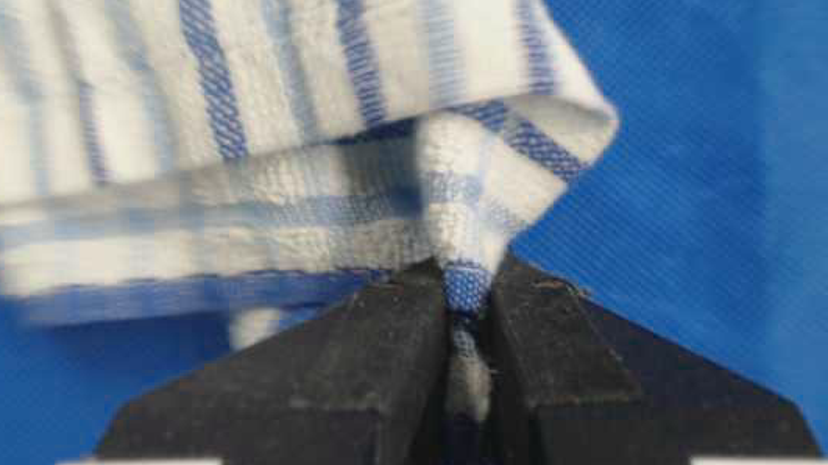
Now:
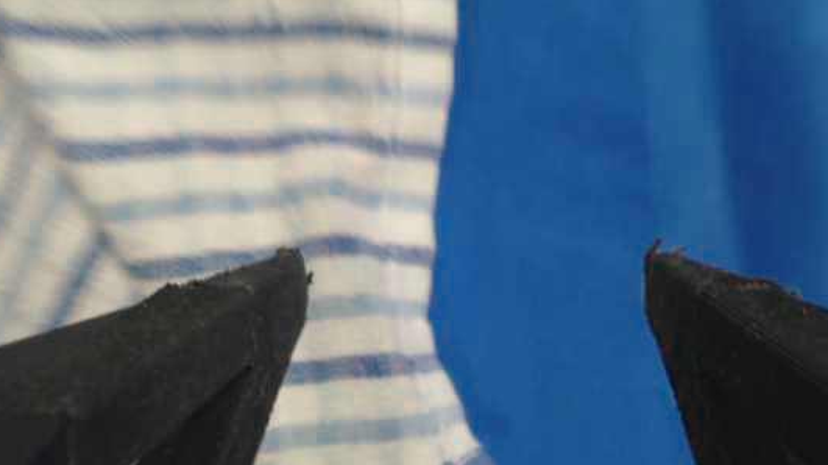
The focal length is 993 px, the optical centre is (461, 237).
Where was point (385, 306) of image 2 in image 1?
hidden
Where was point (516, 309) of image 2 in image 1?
hidden
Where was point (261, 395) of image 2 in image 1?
on the gripper
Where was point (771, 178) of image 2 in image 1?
out of view
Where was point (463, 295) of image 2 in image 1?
hidden
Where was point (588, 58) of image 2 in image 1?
[686, 41]
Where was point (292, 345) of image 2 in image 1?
on the gripper
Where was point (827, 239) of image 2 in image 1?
out of view
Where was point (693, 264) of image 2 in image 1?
on the gripper
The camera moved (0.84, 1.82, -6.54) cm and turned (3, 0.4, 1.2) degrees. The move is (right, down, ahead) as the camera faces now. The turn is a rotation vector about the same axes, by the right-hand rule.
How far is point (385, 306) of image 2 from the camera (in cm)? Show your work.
Match in image 1: hidden, so can't triangulate
Estimated depth: about 23.4 cm
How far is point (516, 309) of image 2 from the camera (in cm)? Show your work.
Match in image 1: hidden, so can't triangulate
Estimated depth: about 25.2 cm
